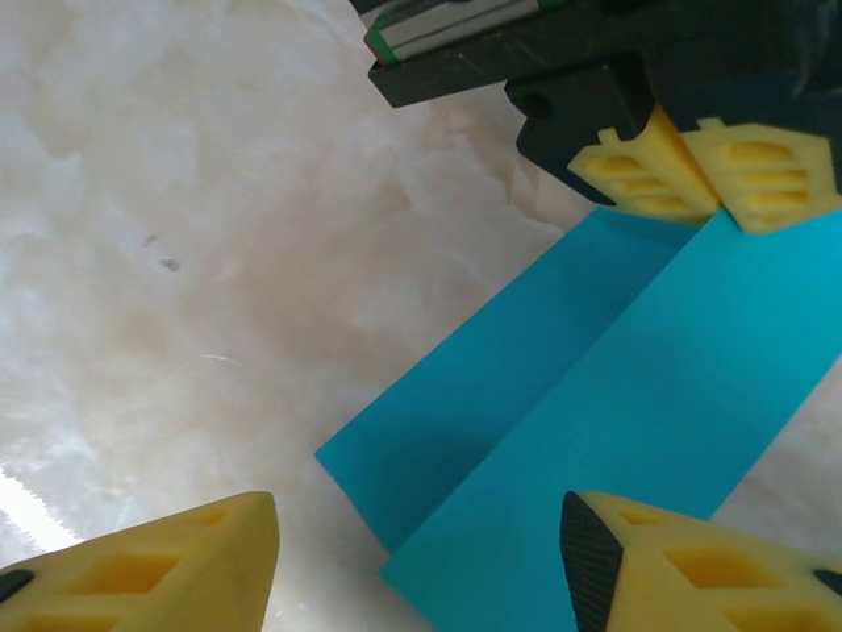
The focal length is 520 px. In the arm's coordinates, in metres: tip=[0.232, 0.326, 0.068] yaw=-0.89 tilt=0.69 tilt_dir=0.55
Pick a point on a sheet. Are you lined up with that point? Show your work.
Sheet: at (632, 382)
Going straight down, the gripper lands at: (400, 488)
Offset right in the image ≈ 0.049 m
Offset up in the image ≈ 0.026 m
Image right, in the arm's axes = (cos(yaw), sin(yaw)) = (cos(-0.89), sin(-0.89)) = (0.629, -0.777)
Image up, in the arm's axes = (-sin(yaw), cos(yaw)) = (0.777, 0.629)
Move = offset right × image right + offset up × image up = 0.049 × (0.629, -0.777) + 0.026 × (0.777, 0.629) = (0.051, -0.022) m
Goal = tip + move = (0.232, 0.326) + (0.051, -0.022) = (0.283, 0.304) m
Length of the move = √(0.051² + (-0.022)²) = 0.056 m
Lined up (within 0.02 m)? 0.056 ≥ 0.02, so no
